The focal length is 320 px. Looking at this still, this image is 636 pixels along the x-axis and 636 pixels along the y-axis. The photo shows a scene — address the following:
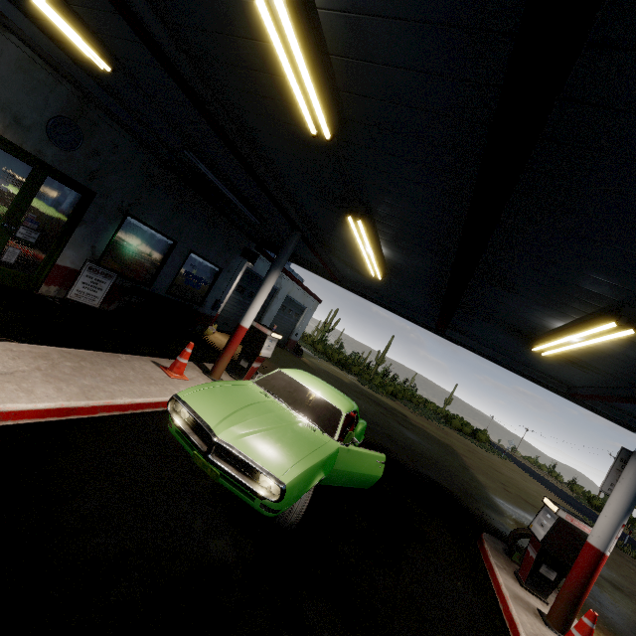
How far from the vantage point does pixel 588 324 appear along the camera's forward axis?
420cm

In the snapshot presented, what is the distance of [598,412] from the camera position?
316 inches

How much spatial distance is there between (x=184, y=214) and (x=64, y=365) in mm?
5931

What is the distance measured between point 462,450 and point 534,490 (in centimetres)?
578

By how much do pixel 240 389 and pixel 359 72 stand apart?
412cm

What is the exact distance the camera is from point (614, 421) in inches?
311

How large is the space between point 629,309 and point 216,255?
10323mm

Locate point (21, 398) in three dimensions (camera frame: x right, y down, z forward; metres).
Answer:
(-3.10, 0.85, 3.33)

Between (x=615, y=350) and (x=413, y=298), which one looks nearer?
(x=615, y=350)

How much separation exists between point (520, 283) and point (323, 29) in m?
3.84

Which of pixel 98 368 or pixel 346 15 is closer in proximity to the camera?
pixel 346 15

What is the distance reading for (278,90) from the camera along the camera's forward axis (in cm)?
328

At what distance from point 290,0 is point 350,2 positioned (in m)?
0.41

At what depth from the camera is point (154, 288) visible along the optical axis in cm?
941

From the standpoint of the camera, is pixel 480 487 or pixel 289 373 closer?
pixel 289 373

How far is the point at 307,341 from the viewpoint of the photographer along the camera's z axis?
50719 mm

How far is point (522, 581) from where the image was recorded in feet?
18.6

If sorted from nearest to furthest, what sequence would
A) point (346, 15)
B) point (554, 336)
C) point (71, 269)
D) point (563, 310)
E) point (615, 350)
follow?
point (346, 15)
point (563, 310)
point (615, 350)
point (554, 336)
point (71, 269)

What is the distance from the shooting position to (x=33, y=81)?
213 inches

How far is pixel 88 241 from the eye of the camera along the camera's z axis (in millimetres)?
7309

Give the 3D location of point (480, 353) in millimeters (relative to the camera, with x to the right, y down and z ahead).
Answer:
(4650, 1010, 9102)

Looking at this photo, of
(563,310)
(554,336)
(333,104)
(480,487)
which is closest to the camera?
(333,104)

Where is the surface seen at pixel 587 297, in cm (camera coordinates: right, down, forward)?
(325, -25, 383)
